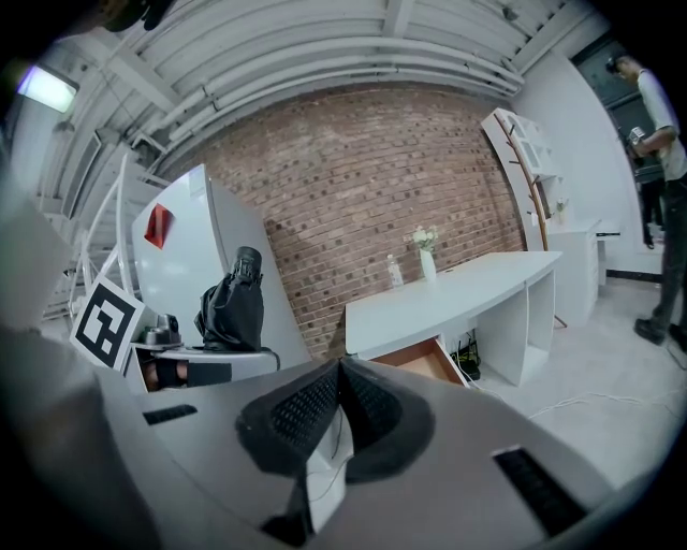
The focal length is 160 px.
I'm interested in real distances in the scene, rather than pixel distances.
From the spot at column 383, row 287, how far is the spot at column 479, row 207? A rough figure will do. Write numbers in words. one hundred two centimetres
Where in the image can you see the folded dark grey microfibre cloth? not in frame
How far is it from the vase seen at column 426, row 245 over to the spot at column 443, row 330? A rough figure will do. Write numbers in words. fifty-four centimetres
